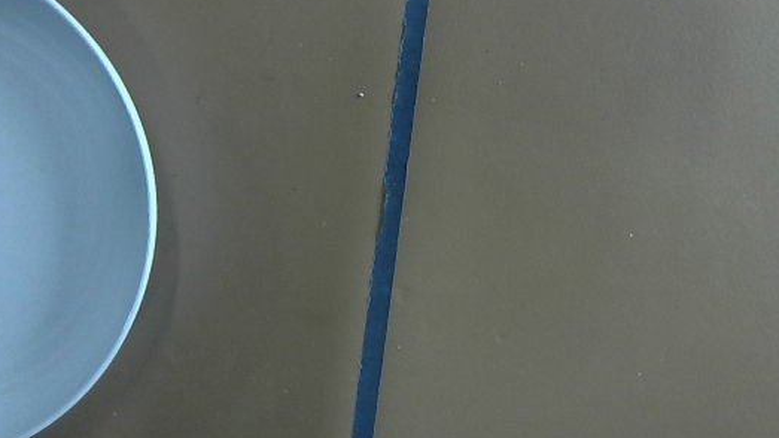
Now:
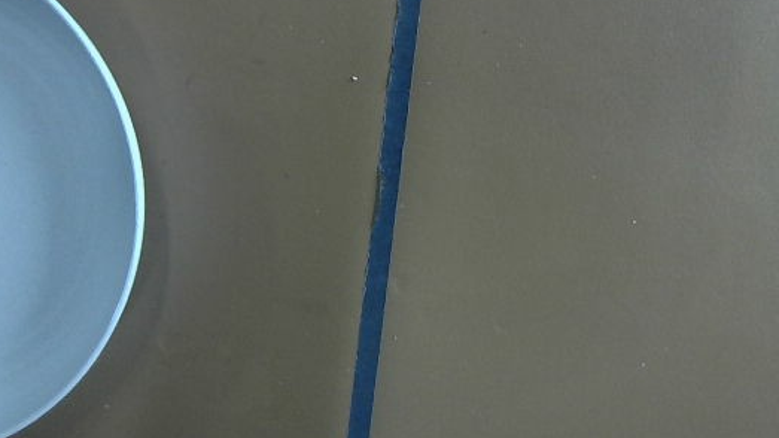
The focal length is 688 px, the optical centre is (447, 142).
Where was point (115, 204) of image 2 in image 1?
[127, 215]
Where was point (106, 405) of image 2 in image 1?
[114, 413]
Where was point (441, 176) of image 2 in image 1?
[444, 190]
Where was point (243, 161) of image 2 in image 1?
[252, 174]
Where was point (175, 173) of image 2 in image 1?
[185, 185]
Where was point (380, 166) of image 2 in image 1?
[385, 179]
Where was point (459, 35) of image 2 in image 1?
[463, 53]
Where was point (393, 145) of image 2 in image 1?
[398, 159]
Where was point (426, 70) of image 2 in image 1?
[431, 87]
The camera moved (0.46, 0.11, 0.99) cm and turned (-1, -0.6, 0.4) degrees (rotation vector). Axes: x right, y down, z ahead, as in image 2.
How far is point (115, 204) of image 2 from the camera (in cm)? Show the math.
Same point in image 1: (127, 215)
Lens distortion: small
Without the rotation = (127, 215) rotated by (1, 0.6, -0.4) degrees = (137, 205)
Shift in x = 137 - 115 = 22 px
Pixels from centre = 137 - 447 = -310 px
Depth = (focal length · move right - pixels from centre · move ahead) / shift = (688 · 0.46 - (-310) · 0.99) / 22 = (316.48 - (-306.9)) / 22 = 623.38 / 22 = 28.3 cm
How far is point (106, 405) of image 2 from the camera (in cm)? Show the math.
Same point in image 1: (114, 413)
Lens distortion: small
Without the rotation = (114, 413) rotated by (1, 0.6, -0.4) degrees = (127, 400)
Shift in x = 127 - 106 = 21 px
Pixels from centre = 127 - 447 = -320 px
Depth = (focal length · move right - pixels from centre · move ahead) / shift = (688 · 0.46 - (-320) · 0.99) / 21 = (316.48 - (-316.8)) / 21 = 633.28 / 21 = 30.2 cm
